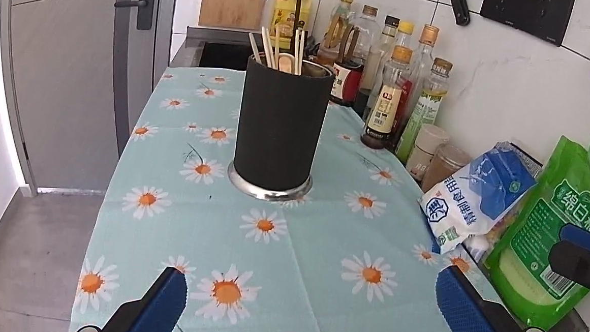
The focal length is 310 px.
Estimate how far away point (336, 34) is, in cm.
77.3
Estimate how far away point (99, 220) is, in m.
0.29
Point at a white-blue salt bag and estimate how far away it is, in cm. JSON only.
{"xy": [475, 199], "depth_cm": 39.2}
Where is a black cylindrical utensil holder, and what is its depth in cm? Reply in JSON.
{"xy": [281, 131], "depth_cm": 35.3}
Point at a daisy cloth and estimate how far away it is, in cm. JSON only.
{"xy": [292, 250], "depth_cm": 33.4}
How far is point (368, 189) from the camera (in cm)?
46.6
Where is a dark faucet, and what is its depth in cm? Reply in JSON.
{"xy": [298, 12], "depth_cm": 105.2}
